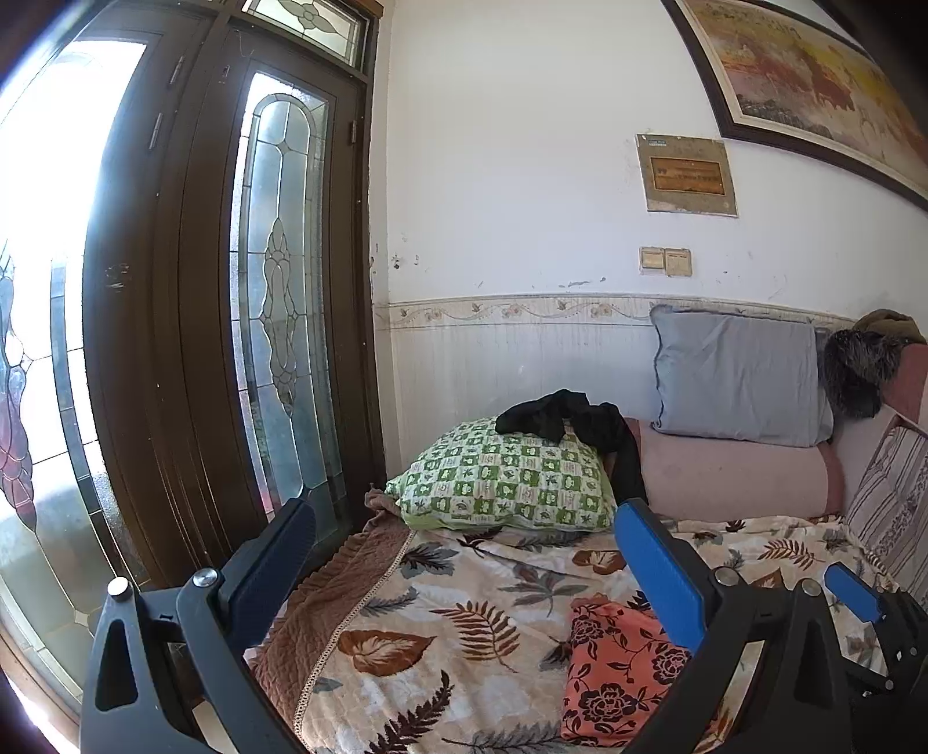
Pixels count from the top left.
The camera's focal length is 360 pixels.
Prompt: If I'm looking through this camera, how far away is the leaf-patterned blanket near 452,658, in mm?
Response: approx. 445mm

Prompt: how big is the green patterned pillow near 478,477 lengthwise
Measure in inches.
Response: approx. 19.4in

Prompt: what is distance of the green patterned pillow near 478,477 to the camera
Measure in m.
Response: approx. 0.791m

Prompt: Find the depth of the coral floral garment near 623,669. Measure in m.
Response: approx. 0.357m

